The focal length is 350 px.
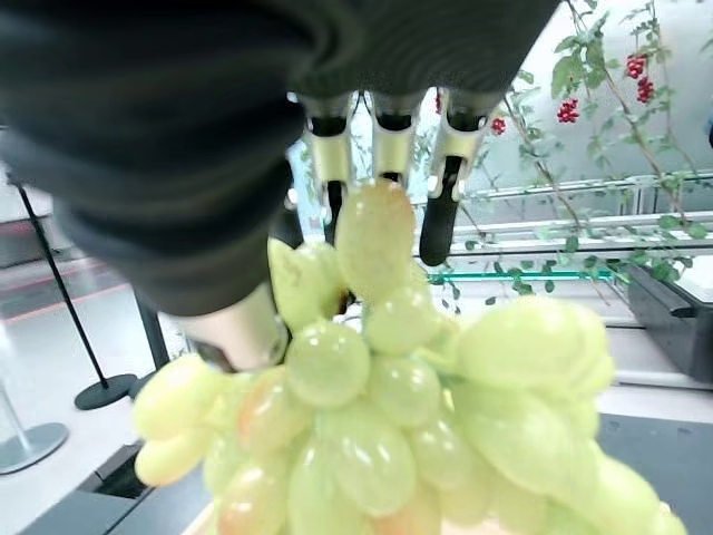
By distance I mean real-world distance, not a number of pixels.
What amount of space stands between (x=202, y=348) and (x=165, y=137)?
0.04 meters

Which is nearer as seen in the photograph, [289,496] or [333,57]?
[333,57]

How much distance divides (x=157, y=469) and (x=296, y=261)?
7.9cm

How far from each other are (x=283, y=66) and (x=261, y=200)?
2.0 cm

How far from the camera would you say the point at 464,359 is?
0.349 ft

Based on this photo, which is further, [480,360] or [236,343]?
[480,360]

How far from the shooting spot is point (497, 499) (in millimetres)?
96

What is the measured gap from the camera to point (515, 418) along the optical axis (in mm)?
93

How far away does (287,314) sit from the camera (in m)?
0.11

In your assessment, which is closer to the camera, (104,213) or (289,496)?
(104,213)

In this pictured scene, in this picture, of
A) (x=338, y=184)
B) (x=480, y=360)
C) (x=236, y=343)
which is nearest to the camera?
(x=236, y=343)

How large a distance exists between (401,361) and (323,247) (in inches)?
1.84

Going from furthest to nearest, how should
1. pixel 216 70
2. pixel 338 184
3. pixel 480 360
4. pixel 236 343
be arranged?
pixel 338 184
pixel 480 360
pixel 236 343
pixel 216 70

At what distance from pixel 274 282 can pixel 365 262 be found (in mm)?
29

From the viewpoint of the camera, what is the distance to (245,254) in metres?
0.06

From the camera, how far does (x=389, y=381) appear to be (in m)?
0.10

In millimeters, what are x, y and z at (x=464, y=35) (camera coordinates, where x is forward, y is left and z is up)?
(61, -22, 43)

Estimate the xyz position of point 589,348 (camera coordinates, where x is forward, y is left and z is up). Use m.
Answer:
(0.097, -0.069, -0.017)

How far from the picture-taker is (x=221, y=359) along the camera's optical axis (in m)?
0.08

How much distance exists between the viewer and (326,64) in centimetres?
6.2

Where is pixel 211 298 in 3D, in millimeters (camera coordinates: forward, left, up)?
(63, 23, -2)

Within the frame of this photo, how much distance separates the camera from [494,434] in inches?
3.68
